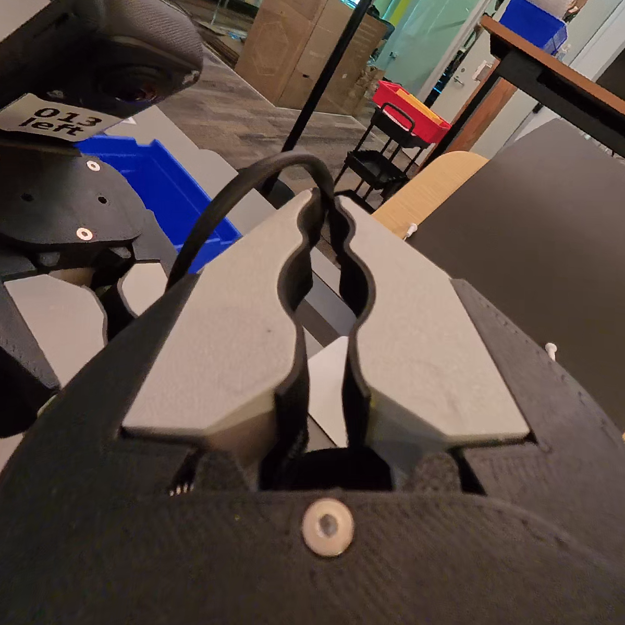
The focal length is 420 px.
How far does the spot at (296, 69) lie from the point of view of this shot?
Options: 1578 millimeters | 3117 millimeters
3117 millimeters
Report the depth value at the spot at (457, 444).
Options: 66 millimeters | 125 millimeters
66 millimeters
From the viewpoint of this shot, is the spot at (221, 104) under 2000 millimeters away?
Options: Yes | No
No
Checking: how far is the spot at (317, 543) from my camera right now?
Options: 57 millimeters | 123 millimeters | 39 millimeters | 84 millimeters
57 millimeters
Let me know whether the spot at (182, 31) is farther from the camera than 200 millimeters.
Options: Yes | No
No
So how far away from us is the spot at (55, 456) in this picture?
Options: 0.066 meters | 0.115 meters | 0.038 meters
0.066 meters
